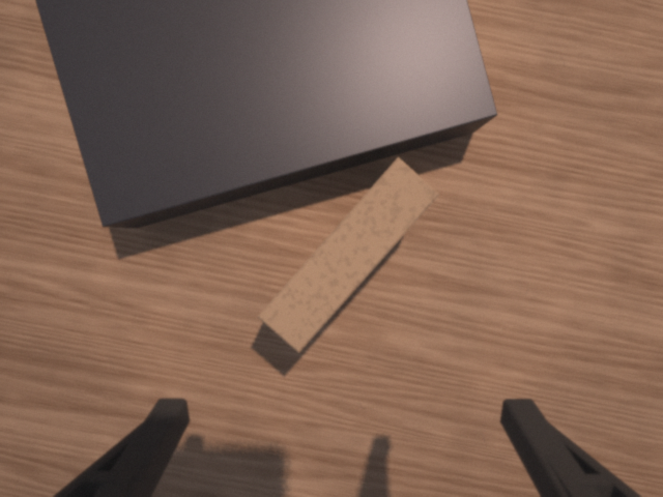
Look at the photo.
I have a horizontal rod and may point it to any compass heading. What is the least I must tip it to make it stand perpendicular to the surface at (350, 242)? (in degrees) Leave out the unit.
90

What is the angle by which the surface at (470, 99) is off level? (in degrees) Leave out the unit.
0

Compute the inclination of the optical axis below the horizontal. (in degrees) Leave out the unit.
88

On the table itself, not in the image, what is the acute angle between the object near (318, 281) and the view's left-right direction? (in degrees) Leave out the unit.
49

